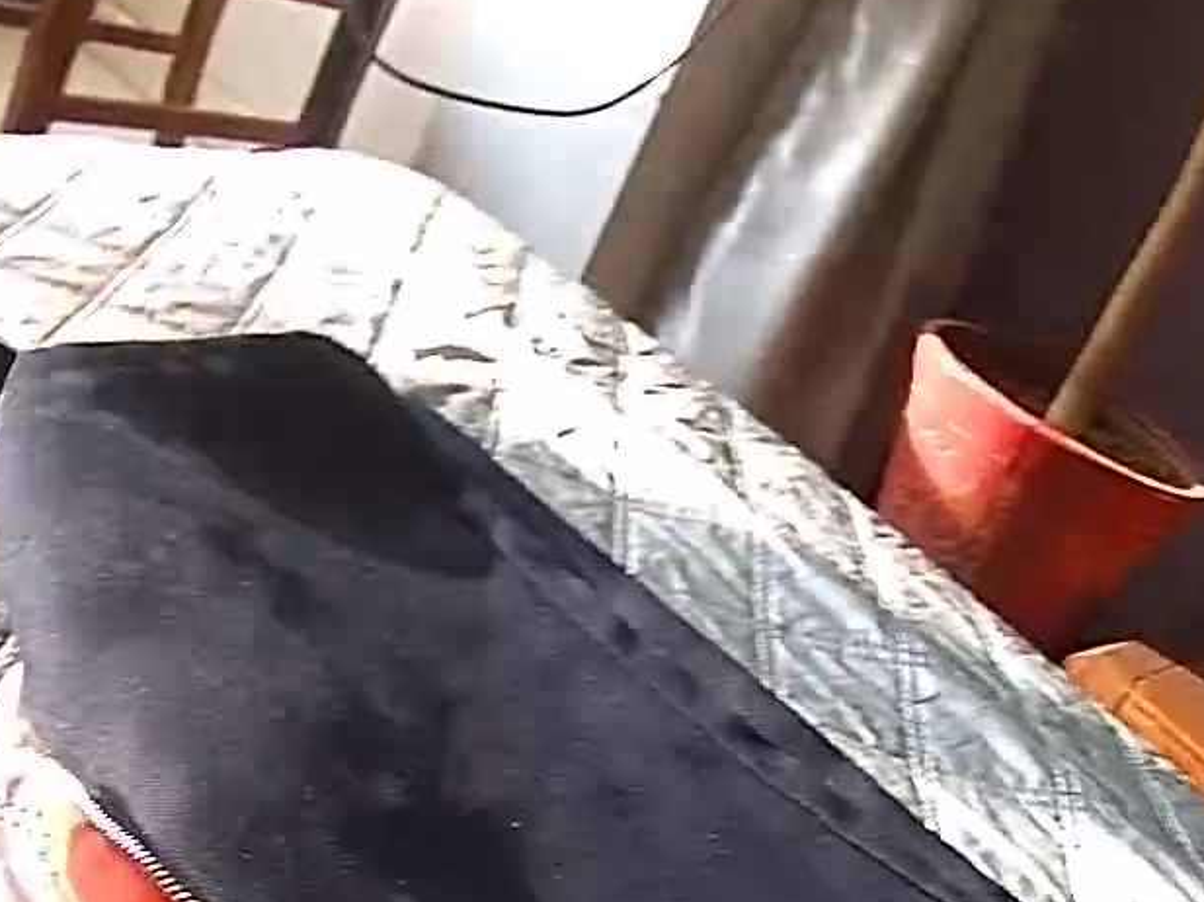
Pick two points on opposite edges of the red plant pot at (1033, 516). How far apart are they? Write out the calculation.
Actual size ≈ 21.3 cm
Opposite edges: (912, 380), (1133, 569)
Size in pixels = √((1133 - 912)² + (569 - 380)²) = 291 px
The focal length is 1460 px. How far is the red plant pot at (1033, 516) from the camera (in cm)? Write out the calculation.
Depth = focal length · actual size / size in pixels = 1460 · 21.3 / 291 = 106.9 cm
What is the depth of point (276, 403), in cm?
40.2
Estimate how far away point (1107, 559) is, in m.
1.027
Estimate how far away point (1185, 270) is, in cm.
130.0
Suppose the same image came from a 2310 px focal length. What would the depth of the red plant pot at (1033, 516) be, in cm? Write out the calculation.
Depth = focal length · actual size / size in pixels = 2310 · 21.3 / 291 = 169.1 cm
